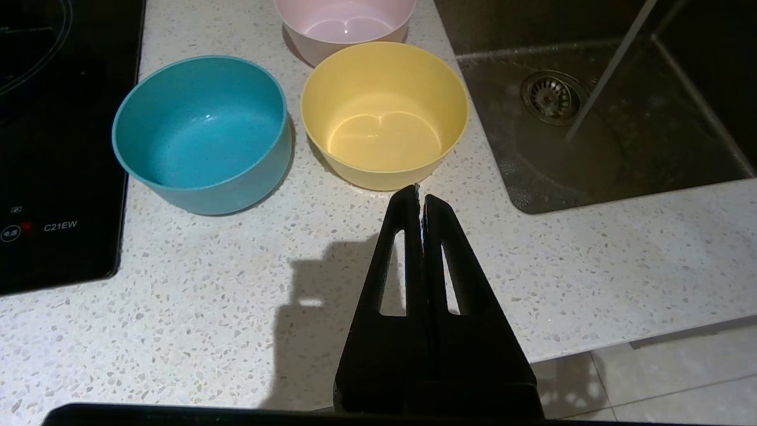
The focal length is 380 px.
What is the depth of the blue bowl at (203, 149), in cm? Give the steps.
Physical size ~ 11.6 cm
Edge pixels: (188, 59), (215, 215)
Size in the image = sqrt((215 - 188)**2 + (215 - 59)**2) = 158 px
Distance from the camera = focal length * physical size / size in the image = 380 * 11.6 / 158 = 27.9 cm
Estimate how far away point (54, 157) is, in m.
0.287
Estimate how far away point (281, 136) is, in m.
0.240
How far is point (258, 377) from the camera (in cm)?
22.6
